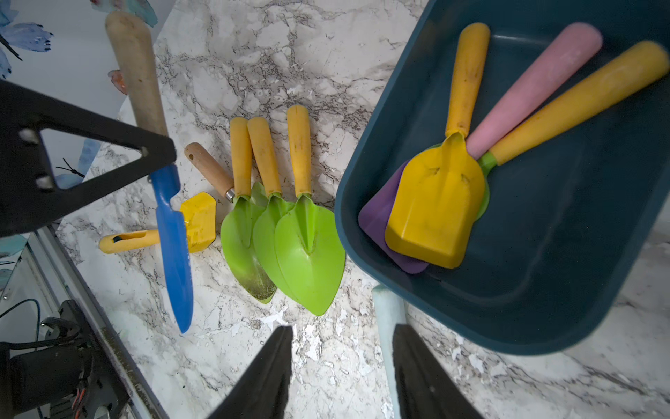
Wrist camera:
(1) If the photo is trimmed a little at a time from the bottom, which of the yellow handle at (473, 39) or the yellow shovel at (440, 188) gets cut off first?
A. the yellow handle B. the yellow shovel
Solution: B.
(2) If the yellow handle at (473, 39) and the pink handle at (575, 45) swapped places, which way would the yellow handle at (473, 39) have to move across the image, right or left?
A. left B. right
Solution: B.
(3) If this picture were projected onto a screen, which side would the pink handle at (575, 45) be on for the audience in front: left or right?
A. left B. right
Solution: B.
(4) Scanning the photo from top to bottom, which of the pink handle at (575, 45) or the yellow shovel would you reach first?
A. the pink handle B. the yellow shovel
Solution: A.
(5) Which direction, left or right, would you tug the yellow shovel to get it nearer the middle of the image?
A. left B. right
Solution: A.
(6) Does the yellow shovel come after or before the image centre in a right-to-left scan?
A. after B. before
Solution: B.
